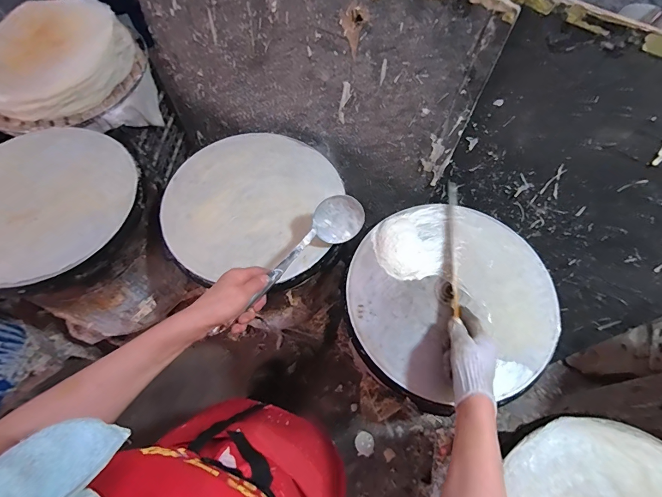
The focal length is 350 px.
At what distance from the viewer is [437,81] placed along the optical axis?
2.171ft

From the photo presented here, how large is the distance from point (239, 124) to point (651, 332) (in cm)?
168.8

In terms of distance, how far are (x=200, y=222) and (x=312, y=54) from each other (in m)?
0.427

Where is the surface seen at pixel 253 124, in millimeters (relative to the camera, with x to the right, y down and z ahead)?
(-223, -359, 1023)

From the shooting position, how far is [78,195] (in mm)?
730

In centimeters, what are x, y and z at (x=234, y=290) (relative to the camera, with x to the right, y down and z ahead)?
(-13.3, 5.8, 49.0)

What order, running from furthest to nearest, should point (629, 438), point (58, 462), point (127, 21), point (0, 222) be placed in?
1. point (127, 21)
2. point (0, 222)
3. point (629, 438)
4. point (58, 462)

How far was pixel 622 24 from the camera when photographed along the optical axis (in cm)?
51.7

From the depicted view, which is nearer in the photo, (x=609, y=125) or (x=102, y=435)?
(x=102, y=435)

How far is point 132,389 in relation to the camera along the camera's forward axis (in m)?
0.439

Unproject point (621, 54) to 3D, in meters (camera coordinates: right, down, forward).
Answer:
(0.443, -0.295, 0.541)

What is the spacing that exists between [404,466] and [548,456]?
101.0cm

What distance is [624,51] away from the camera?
0.536m

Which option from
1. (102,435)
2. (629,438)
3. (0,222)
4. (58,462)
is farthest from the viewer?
(0,222)

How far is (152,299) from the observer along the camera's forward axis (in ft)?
3.092

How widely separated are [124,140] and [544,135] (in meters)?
1.057

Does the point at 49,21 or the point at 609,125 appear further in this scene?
the point at 49,21

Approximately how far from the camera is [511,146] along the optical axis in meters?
0.751

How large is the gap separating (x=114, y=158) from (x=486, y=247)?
32.65 inches

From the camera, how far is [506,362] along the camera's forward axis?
0.623 meters

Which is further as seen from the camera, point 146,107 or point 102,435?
point 146,107

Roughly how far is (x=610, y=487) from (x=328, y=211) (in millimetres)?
625

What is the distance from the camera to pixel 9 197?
723 mm
